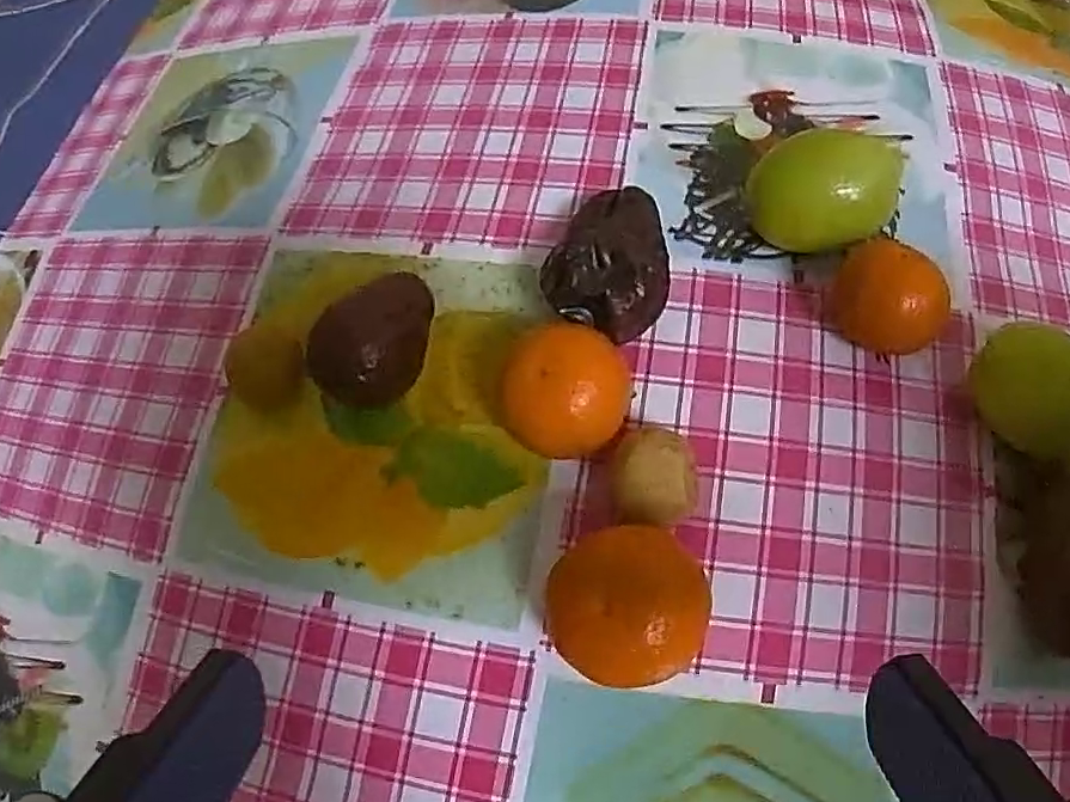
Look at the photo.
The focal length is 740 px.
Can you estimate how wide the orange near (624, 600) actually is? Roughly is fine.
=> 4 cm
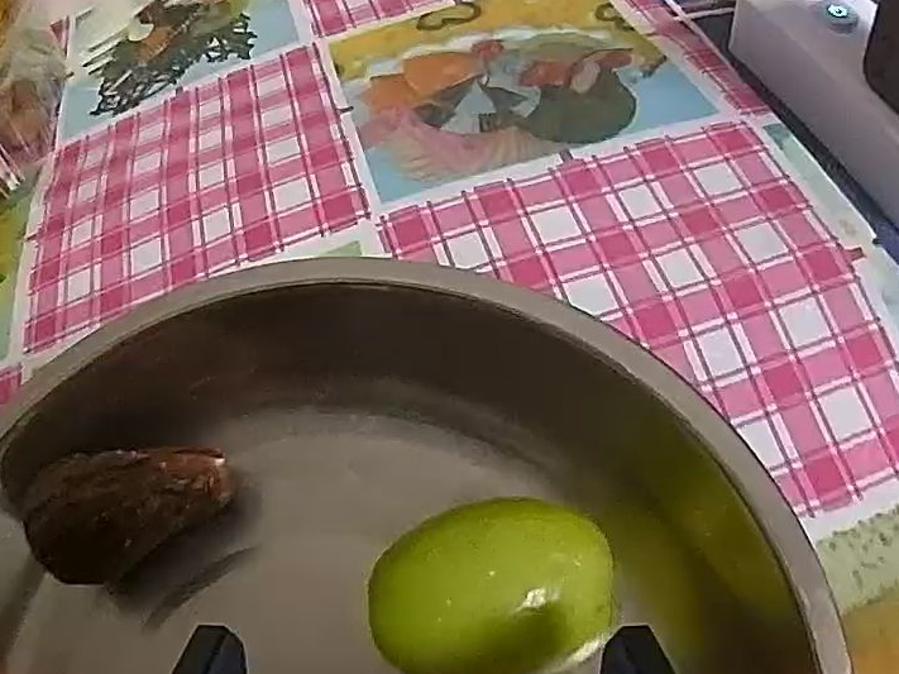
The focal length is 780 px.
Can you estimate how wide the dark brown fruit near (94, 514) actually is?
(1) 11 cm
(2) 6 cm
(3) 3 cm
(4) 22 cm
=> (3)
